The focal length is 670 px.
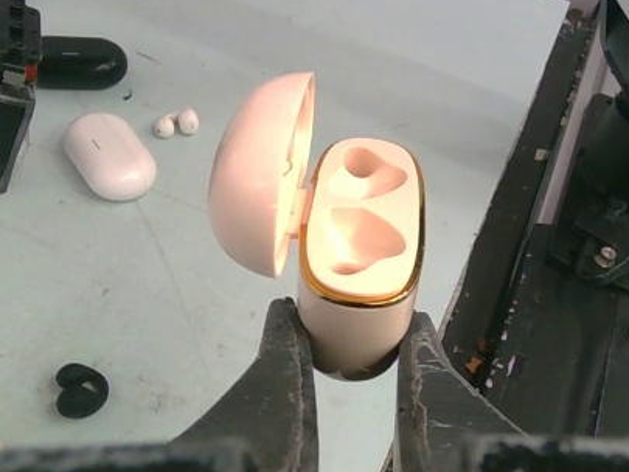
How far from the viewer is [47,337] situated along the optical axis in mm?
337

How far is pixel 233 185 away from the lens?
0.369 feet

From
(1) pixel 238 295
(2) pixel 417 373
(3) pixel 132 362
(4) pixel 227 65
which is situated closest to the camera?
(2) pixel 417 373

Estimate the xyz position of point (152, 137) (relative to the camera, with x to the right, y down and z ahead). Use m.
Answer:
(-0.102, -0.063, 0.440)

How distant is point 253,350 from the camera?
34.6 centimetres

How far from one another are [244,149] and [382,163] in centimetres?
3.8

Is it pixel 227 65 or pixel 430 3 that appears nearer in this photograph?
pixel 227 65

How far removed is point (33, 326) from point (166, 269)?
0.071 metres

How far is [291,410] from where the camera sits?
0.293 feet

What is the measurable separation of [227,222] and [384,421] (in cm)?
23.9

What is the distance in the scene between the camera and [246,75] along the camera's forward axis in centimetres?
49.6

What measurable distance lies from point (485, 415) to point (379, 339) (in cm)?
3.3

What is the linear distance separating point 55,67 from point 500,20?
1.247 feet

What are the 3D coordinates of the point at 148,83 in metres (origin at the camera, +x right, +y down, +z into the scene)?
(-0.113, -0.106, 0.474)

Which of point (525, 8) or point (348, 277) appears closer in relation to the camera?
point (348, 277)

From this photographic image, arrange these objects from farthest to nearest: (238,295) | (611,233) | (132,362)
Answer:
(611,233)
(238,295)
(132,362)

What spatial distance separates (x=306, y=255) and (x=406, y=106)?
1.305ft

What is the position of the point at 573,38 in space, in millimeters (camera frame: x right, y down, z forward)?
(245, -187, 609)

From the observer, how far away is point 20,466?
0.117ft

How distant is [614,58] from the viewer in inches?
14.99

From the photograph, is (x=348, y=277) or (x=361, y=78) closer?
(x=348, y=277)

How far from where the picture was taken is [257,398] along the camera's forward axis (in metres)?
0.094

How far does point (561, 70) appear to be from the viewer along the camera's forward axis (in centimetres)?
57.1
